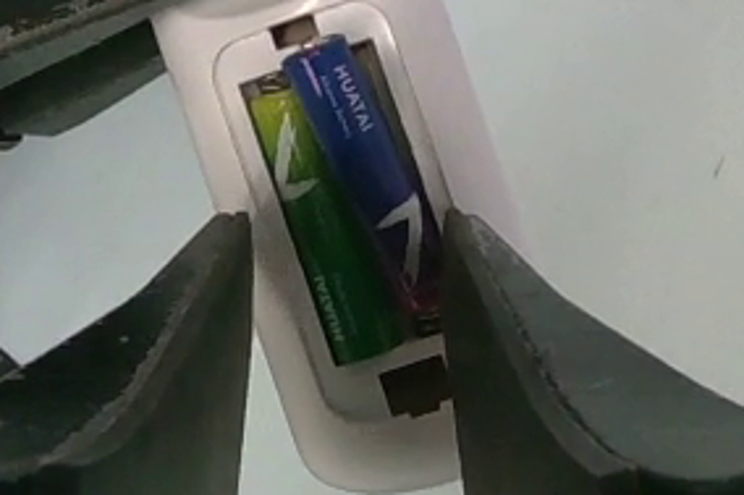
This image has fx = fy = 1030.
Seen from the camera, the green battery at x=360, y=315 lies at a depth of 6.1 inches.
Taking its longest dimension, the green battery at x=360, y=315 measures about 1.8 inches.
